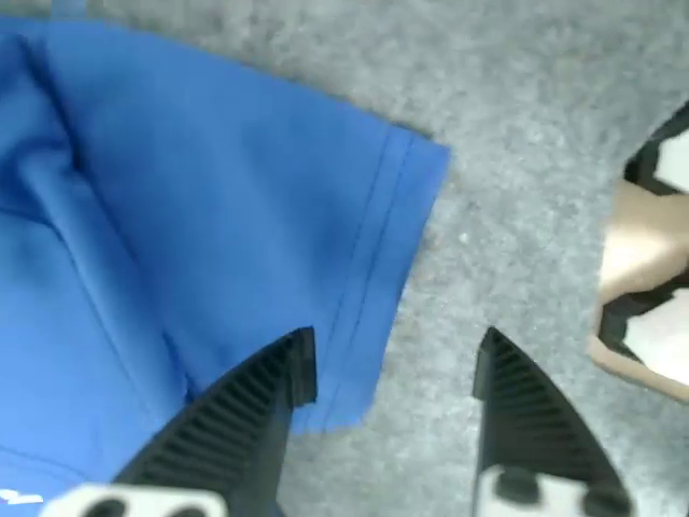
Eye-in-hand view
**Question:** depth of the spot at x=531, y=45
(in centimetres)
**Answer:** 12.2 centimetres, roughly.

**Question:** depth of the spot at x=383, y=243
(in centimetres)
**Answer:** 14.4 centimetres, roughly.

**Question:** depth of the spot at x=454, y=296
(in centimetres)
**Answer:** 15.2 centimetres, roughly.

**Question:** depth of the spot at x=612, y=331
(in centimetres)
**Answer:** 15.8 centimetres, roughly.

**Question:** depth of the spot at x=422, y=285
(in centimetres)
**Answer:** 15.0 centimetres, roughly.

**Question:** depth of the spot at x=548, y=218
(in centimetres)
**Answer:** 14.1 centimetres, roughly.

